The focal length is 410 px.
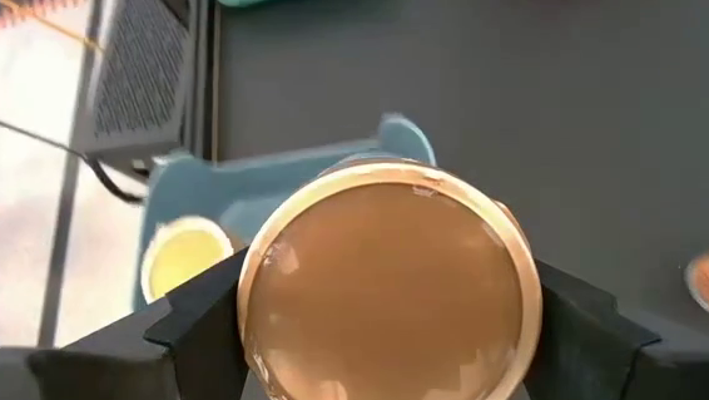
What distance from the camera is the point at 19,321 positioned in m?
1.432

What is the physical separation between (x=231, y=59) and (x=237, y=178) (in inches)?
6.35

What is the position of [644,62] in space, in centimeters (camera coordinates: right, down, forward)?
(22.1, -10.5, 31.3)

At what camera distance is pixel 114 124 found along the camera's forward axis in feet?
2.651

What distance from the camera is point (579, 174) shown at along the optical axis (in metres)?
0.298

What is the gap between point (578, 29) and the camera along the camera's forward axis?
0.334m

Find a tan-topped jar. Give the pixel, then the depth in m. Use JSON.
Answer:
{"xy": [386, 296], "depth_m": 0.081}

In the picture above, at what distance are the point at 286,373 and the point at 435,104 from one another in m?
0.297

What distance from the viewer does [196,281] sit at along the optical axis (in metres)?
0.081

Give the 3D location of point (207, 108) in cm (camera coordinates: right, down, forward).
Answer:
(-14.4, -8.9, 39.0)

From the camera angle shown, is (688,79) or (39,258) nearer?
(688,79)

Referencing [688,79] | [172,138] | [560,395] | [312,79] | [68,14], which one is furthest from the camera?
[68,14]

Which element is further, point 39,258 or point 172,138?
point 39,258

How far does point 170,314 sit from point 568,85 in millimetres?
341

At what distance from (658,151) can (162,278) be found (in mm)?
339

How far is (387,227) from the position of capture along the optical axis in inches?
3.17

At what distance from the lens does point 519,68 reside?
33.6cm

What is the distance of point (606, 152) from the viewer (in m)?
0.299
